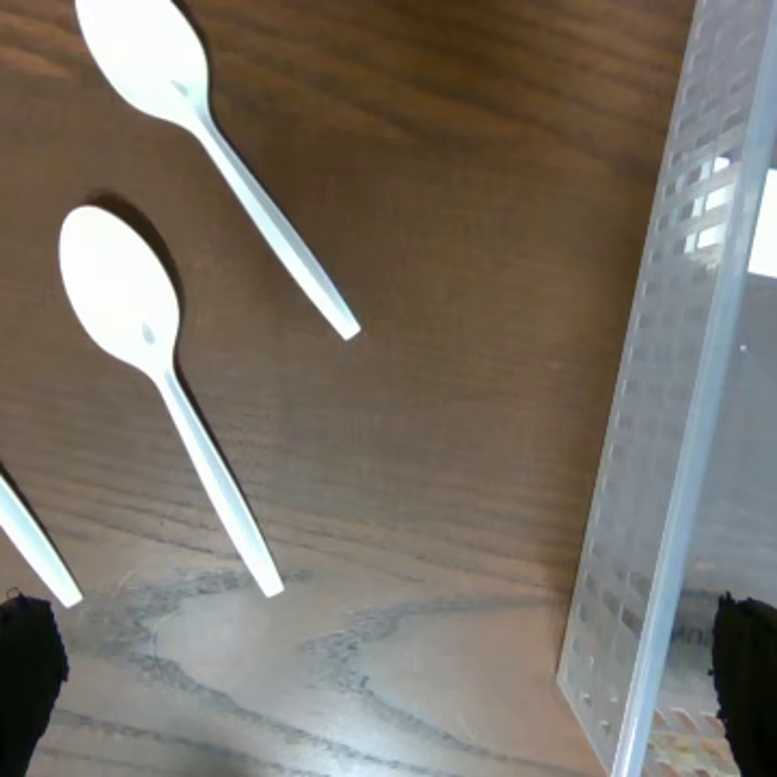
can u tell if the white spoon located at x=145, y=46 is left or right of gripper left
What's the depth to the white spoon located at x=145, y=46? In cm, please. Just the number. 26.4
